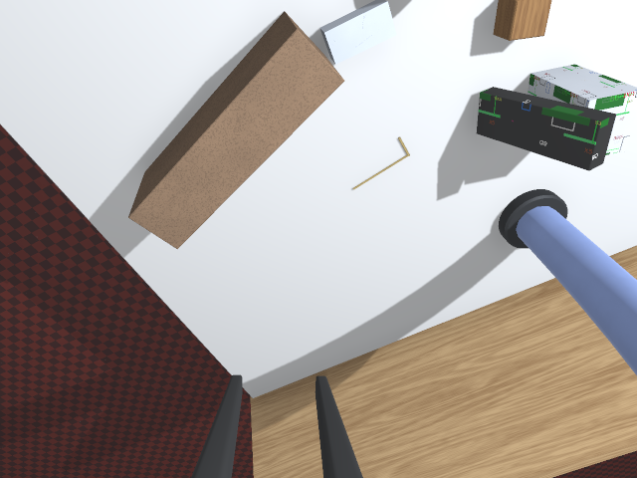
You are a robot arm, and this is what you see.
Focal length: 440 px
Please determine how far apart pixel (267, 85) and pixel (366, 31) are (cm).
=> 14cm
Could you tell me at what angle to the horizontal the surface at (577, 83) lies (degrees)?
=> 90 deg
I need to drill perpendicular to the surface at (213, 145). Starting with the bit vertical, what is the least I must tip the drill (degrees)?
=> 0 deg
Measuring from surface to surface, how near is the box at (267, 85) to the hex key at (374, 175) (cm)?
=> 14cm
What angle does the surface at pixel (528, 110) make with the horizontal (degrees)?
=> 67 deg
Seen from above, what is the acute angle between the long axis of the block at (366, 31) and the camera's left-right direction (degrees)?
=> 21 deg
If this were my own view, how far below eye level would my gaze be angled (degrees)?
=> 54 deg
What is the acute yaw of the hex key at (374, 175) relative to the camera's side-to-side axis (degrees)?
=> 31 deg
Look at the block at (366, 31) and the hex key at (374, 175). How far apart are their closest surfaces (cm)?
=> 12cm
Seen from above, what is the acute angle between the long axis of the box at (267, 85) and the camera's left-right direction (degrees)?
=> 43 deg
